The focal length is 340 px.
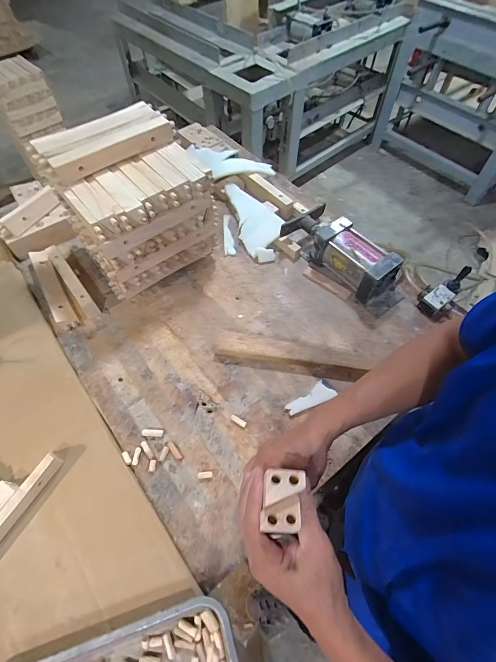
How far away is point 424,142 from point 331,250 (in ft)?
6.766

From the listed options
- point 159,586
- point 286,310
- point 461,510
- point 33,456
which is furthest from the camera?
point 286,310

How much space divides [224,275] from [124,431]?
0.423 m

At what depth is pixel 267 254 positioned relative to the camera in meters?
0.851

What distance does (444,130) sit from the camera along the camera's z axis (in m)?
1.910

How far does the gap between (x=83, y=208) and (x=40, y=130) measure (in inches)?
75.74

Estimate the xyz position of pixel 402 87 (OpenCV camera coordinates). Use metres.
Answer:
(0.907, -1.431, 1.974)

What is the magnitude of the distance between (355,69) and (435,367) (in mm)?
2161

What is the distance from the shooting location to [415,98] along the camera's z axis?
201.6 centimetres

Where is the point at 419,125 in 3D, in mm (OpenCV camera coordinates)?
(1102, -1322, 2158)

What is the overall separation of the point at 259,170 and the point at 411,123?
1.811 m

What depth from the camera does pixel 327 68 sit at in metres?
1.677

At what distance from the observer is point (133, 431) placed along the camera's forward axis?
2.120 ft

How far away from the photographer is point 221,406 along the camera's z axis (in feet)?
2.191

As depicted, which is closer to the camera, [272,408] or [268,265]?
[272,408]

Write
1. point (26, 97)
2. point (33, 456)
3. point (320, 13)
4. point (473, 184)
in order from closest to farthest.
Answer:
point (33, 456)
point (320, 13)
point (26, 97)
point (473, 184)

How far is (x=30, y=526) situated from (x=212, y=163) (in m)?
0.941

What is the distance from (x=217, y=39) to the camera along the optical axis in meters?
1.903

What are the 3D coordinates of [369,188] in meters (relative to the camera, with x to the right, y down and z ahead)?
(0.796, -0.929, 2.199)

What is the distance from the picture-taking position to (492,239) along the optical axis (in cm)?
193.4

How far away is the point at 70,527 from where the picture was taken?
563mm

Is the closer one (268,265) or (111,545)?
(111,545)
